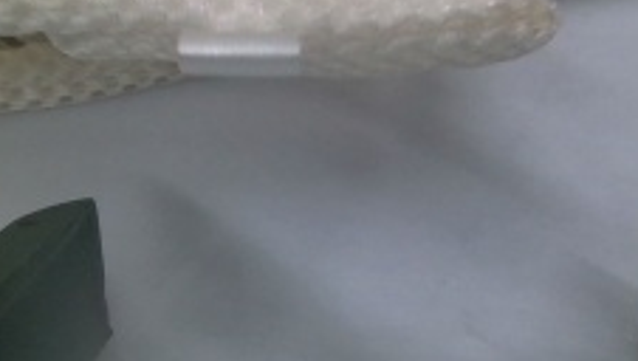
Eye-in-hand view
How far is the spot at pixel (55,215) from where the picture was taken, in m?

0.08 m

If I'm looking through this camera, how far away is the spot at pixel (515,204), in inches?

5 in

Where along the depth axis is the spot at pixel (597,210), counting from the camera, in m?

0.11 m

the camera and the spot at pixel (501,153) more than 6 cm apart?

yes

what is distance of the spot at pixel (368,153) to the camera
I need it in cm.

12 cm

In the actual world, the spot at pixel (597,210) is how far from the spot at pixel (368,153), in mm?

44 mm

